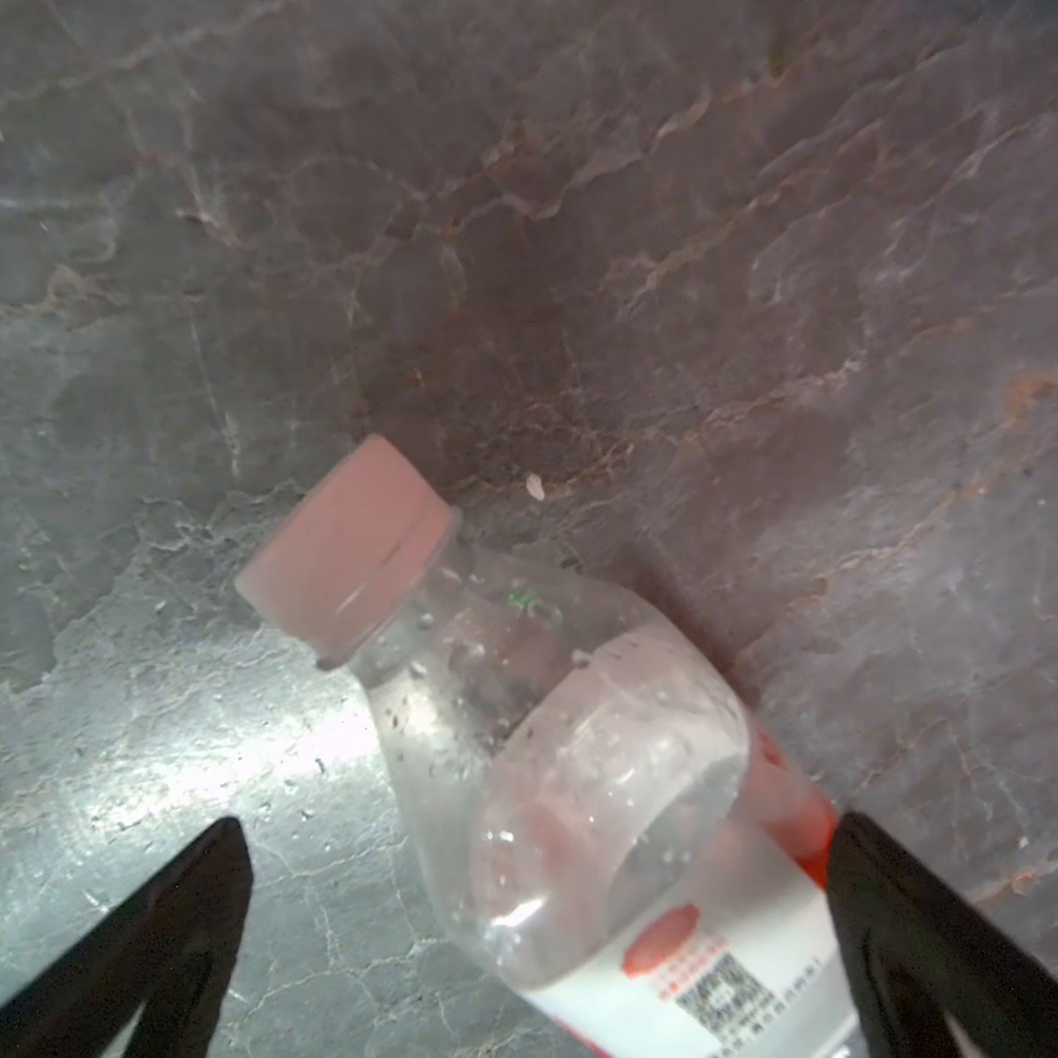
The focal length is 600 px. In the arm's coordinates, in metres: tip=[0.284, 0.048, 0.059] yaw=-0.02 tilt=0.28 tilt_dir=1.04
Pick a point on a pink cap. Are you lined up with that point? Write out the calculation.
Pink cap: pixel (339, 567)
Spot straight below the gripper: (524, 853)
Gap right in the image ≈ -0.026 m
Gap up in the image ≈ 0.043 m
Image right, in the arm's axes = (cos(yaw), sin(yaw)) = (cos(-0.02), sin(-0.02)) = (1.000, -0.020)
Image up, in the arm's axes = (-sin(yaw), cos(yaw)) = (0.020, 1.000)
Move = gap right × image right + gap up × image up = -0.026 × (1.000, -0.020) + 0.043 × (0.020, 1.000) = (-0.025, 0.044) m
Target = tip + move = (0.284, 0.048) + (-0.025, 0.044) = (0.259, 0.092) m
Distance to move = √((-0.025)² + 0.044²) = 0.051 m
Lined up (within 0.02 m)? 0.051 ≥ 0.02, so no
